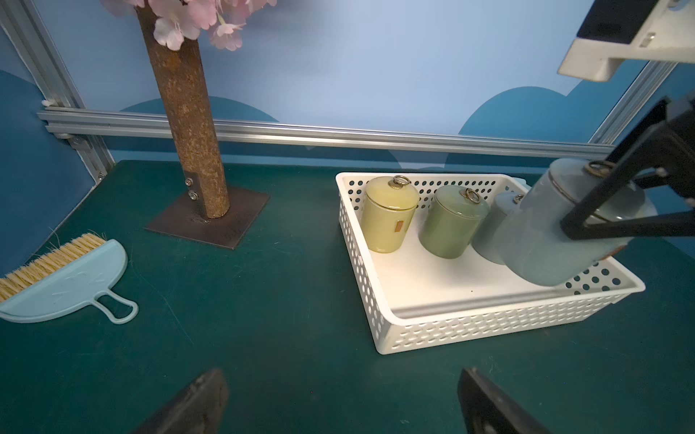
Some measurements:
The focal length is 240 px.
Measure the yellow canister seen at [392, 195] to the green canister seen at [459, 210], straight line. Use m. Roughly 0.097 meters in a straight line.
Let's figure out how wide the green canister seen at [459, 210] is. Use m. 0.071 meters wide.
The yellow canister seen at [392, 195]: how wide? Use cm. I'd say 7.0 centimeters.
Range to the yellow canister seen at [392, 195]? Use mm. About 333 millimeters.
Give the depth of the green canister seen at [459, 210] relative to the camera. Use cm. About 33.7 centimeters from the camera.
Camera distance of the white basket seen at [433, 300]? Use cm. 32.7 centimeters from the camera.
